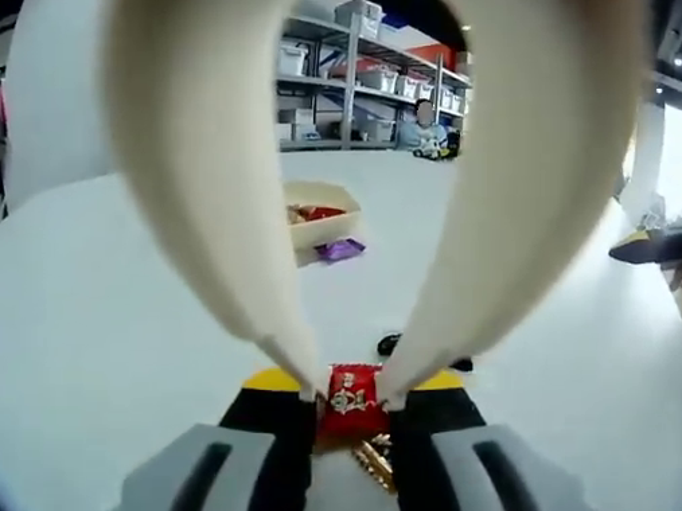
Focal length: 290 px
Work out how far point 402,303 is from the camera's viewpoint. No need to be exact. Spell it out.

Twenty centimetres.

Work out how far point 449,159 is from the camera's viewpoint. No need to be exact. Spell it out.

One hundred eighteen centimetres.

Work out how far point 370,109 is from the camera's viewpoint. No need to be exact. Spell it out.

Three hundred five centimetres.

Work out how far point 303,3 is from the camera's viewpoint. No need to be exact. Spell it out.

Two hundred five centimetres.

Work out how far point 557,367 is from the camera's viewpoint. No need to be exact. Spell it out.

Thirteen centimetres.

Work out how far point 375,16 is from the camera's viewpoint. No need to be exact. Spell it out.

Two hundred five centimetres.

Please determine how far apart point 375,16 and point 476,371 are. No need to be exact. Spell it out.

Three hundred eight centimetres.

